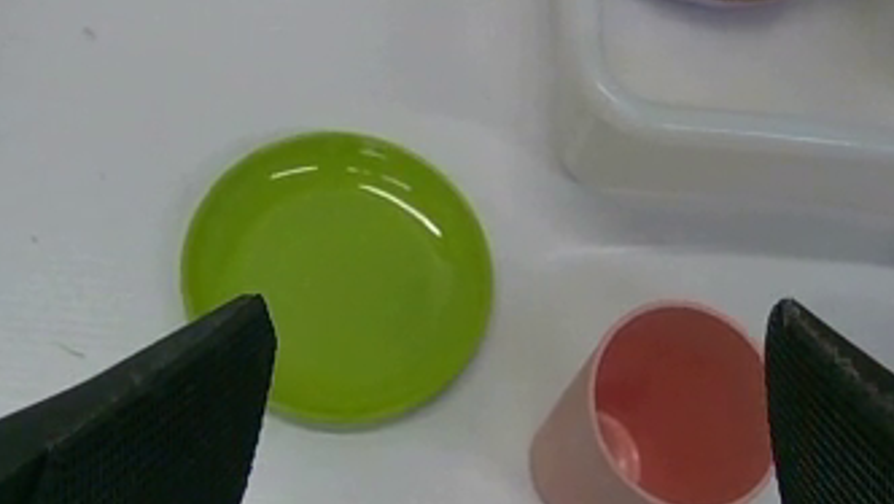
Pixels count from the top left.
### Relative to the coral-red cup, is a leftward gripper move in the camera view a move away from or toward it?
Away from.

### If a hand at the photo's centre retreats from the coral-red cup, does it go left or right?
Left.

